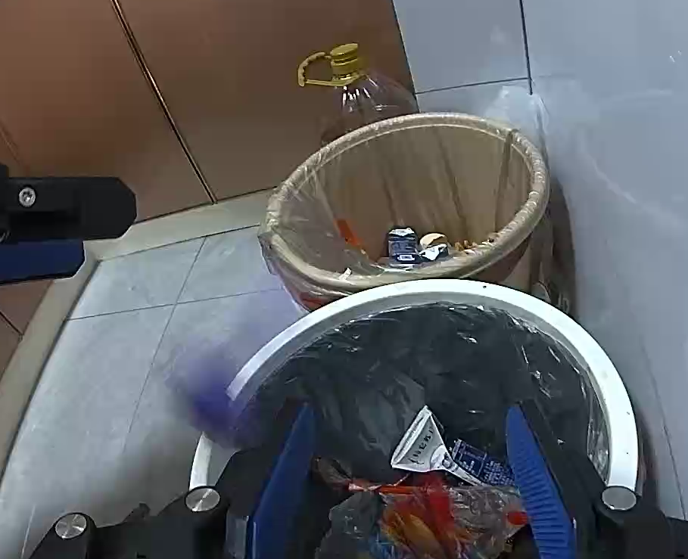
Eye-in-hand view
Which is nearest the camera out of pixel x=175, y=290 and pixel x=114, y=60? pixel x=114, y=60
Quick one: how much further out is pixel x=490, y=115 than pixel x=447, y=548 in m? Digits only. 0.245
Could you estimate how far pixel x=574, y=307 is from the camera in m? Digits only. 0.427
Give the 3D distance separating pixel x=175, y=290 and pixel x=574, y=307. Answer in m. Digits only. 0.763
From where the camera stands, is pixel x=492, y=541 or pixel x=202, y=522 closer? pixel x=202, y=522
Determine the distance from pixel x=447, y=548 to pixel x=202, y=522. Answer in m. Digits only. 0.259
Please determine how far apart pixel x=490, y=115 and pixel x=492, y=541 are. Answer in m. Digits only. 0.456
